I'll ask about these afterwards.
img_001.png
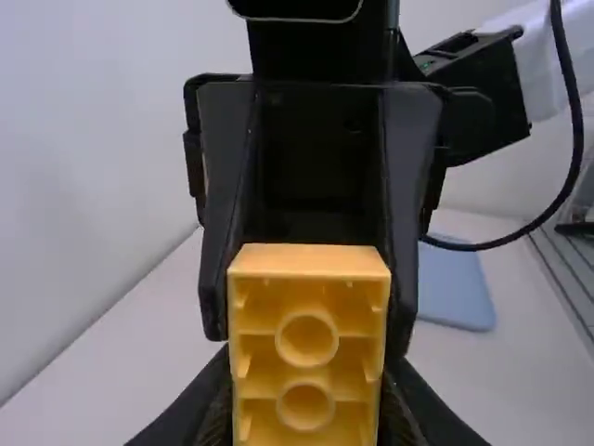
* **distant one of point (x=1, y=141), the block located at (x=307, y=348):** point (x=1, y=141)
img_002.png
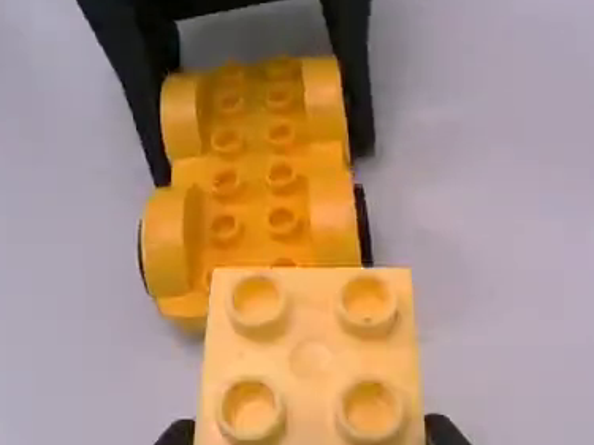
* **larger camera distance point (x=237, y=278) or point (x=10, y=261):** point (x=10, y=261)
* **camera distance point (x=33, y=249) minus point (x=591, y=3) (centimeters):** -3.4
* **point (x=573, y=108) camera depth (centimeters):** 20.8
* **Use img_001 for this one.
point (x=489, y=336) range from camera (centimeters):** 52.5
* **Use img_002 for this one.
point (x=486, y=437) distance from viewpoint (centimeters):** 14.8
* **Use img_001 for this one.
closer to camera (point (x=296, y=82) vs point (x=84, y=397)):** point (x=296, y=82)
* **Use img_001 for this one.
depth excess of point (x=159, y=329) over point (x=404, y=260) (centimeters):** 41.2
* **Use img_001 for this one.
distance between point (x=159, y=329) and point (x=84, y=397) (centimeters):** 11.7
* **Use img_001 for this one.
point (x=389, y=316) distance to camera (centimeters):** 7.3
